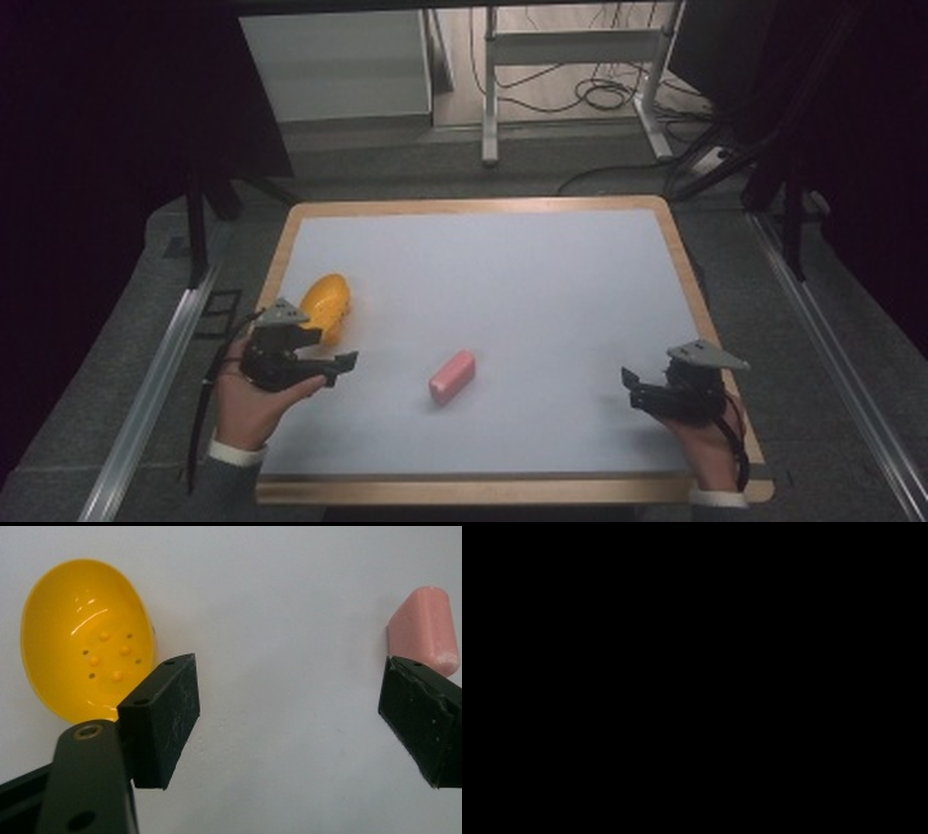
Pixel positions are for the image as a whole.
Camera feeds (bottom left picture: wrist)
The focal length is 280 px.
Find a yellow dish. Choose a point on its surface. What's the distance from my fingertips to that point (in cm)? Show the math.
Where the fingertips would meet: pixel (284, 668), depth ≈ 10.8 cm
Yellow dish: pixel (86, 638), depth ≈ 20.3 cm
Forward = object depth - fingertip depth = 20.3 - 10.8 = 9.5 cm
Right of the fingertips ≈ -14.1 cm
Down from the fingertips ≈ -2.6 cm
Straight-line distance = sqrt(forward^2 + right^2 + down^2) = sqrt(9.5^2 + (-14.1)^2 + (-2.6)^2) = 17.2 cm
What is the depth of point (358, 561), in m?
0.300
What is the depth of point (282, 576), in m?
0.281
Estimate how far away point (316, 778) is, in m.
0.201
